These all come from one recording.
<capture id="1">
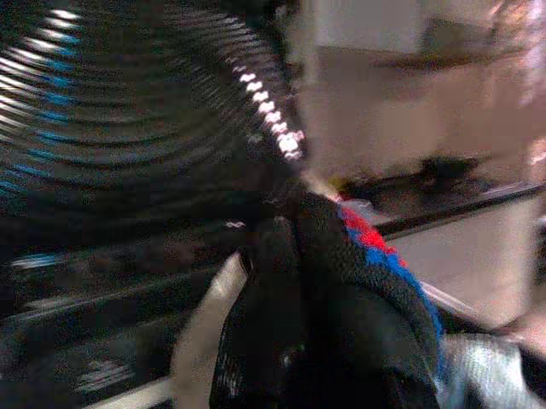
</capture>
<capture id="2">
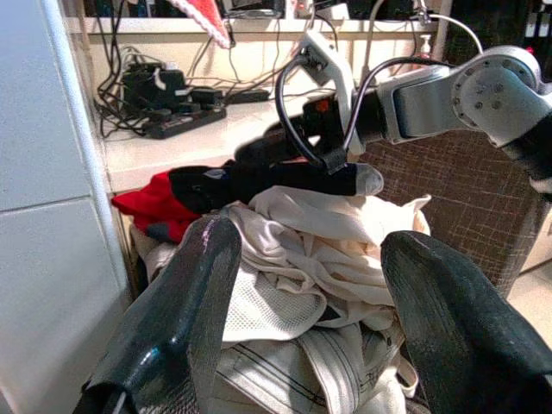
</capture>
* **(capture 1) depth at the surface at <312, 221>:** 7.6cm
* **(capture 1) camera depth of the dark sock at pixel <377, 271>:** 6.3cm
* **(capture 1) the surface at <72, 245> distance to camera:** 35.2cm
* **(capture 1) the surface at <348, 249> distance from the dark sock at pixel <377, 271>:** 0.7cm
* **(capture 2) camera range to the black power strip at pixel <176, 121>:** 77.7cm
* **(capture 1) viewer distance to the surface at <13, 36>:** 31.3cm
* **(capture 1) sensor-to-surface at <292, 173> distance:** 44.5cm
